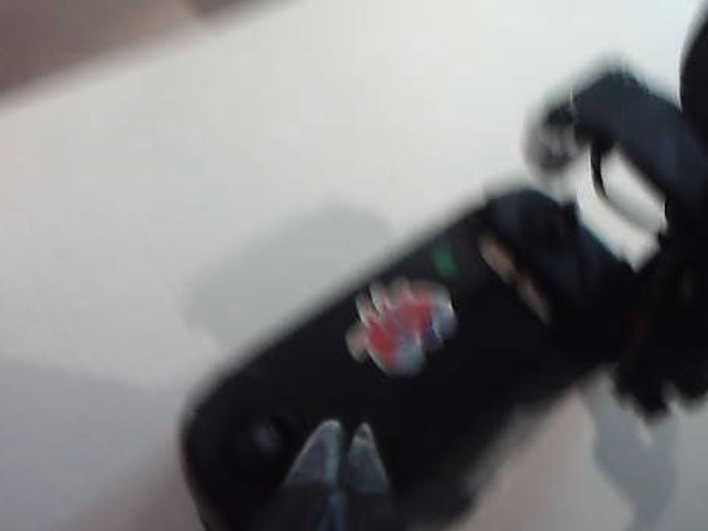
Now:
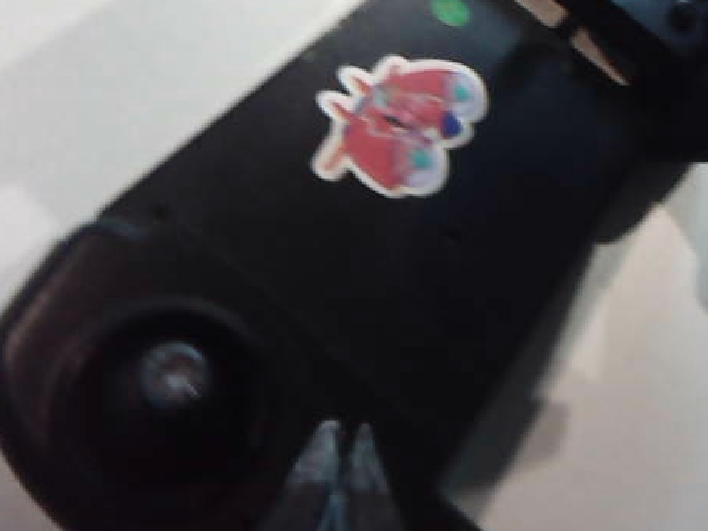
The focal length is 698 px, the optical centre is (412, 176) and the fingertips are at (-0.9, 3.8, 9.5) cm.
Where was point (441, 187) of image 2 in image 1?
[419, 373]
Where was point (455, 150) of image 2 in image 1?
[431, 352]
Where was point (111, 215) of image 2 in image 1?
[249, 367]
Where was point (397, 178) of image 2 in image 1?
[393, 361]
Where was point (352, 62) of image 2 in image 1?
[379, 288]
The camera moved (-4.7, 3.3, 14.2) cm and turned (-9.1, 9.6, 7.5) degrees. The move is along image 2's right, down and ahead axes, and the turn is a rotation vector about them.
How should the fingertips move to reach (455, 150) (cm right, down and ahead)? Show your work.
Same point in image 1: (431, 352)
Lens distortion: small
With the camera's turn undone = (431, 352) rotated by (9.1, -9.6, -7.5) degrees = (330, 242)
Parallax in x = 330 - 455 = -125 px
Pixels from centre = 330 - 412 = -82 px
Depth = (focal length * move right - pixels from centre * move ahead) / parallax = (698 * (-4.7) - (-82) * 14.2) / (-125) = (-3280.6 - (-1164.4)) / (-125) = -2116.2 / (-125) = 16.9 cm
Right of the camera = (x - centre x) * depth / focal length = (455 - 412) * 16.9 / 698 = 1.0 cm
Down from the camera = (y - centre y) * depth / focal length = (150 - 176) * 16.9 / 698 = -0.6 cm
From the fingertips = (right, down, depth) - fingertips = (1.0, -0.6, 16.9) - (-0.9, 3.8, 9.5) = (1.9, -4.4, 7.4) cm
Between the fingers? no
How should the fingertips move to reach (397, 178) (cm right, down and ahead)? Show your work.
Same point in image 1: (393, 361)
Lens distortion: small
With the camera's turn undone = (393, 361) rotated by (9.1, -9.6, -7.5) degrees = (294, 257)
Parallax in x = 294 - 397 = -103 px
Pixels from centre = 294 - 412 = -118 px
Depth = (focal length * move right - pixels from centre * move ahead) / parallax = (698 * (-4.7) - (-118) * 14.2) / (-103) = (-3280.6 - (-1675.6)) / (-103) = -1605 / (-103) = 15.6 cm
Right of the camera = (x - centre x) * depth / focal length = (397 - 412) * 15.6 / 698 = -0.3 cm
Down from the camera = (y - centre y) * depth / focal length = (178 - 176) * 15.6 / 698 = 0.0 cm
From the fingertips = (right, down, depth) - fingertips = (-0.3, 0.0, 15.6) - (-0.9, 3.8, 9.5) = (0.6, -3.8, 6.1) cm
Between the fingers? no
